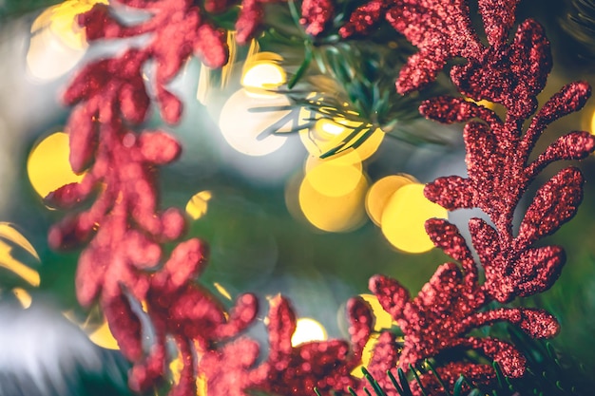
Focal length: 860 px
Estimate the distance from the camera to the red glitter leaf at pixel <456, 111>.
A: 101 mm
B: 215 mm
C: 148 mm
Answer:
B
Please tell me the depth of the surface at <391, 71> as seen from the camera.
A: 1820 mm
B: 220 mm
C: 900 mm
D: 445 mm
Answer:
B
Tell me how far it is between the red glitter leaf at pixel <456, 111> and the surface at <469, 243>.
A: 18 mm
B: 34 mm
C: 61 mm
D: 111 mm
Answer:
B
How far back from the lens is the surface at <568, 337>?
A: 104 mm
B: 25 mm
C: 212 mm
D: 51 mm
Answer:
C
